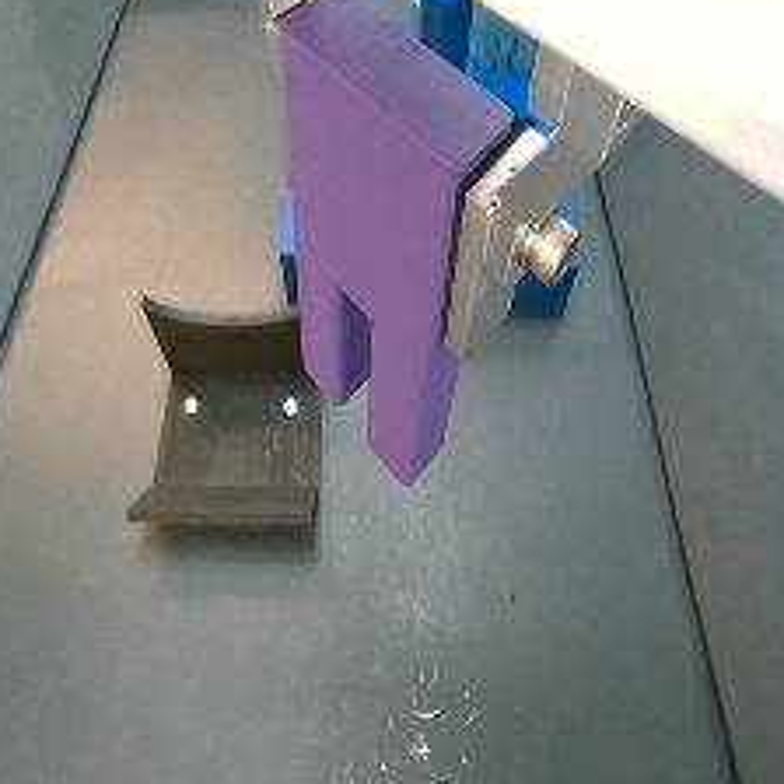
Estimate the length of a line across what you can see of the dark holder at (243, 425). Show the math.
Actual size: about 11.7 cm
Edge pixels: (166, 411), (320, 422)
Size in the image = sqrt((320 - 166)^2 + (422 - 411)^2) = 154 px
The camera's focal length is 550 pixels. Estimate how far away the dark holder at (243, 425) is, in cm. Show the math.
Distance = focal length * actual size / size in the image = 550 * 11.7 / 154 = 41.8 cm
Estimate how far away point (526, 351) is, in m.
0.436
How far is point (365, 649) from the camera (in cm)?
34.6
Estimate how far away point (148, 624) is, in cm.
35.4
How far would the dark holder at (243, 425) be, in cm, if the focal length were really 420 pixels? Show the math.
Distance = focal length * actual size / size in the image = 420 * 11.7 / 154 = 31.9 cm
